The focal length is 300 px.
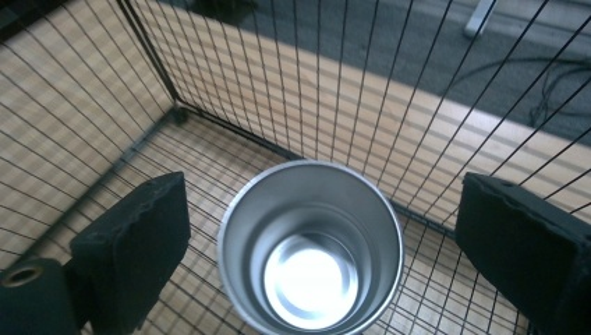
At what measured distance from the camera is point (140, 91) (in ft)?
1.023

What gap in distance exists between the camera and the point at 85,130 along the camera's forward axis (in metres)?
0.289

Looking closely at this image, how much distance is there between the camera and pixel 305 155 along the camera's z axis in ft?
0.853

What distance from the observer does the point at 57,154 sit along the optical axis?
0.909ft

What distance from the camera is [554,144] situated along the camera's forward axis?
0.251 m

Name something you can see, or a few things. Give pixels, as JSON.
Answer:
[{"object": "metal cup", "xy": [311, 247]}]

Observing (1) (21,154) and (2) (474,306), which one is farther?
(1) (21,154)

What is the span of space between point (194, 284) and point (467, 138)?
249mm

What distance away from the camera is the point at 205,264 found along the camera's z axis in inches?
8.52

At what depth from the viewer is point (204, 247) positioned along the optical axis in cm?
22.3

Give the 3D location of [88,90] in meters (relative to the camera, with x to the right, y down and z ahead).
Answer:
(-0.222, -0.083, 0.323)

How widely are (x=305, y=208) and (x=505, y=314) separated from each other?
142mm

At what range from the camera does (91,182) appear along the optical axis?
0.258 metres

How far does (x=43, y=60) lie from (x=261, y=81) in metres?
0.266

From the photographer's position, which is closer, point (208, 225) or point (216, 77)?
point (208, 225)

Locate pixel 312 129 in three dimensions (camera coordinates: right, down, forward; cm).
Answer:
(1.6, -3.4, 27.4)

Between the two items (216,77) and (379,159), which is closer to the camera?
(379,159)

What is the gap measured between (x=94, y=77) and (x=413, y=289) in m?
0.375
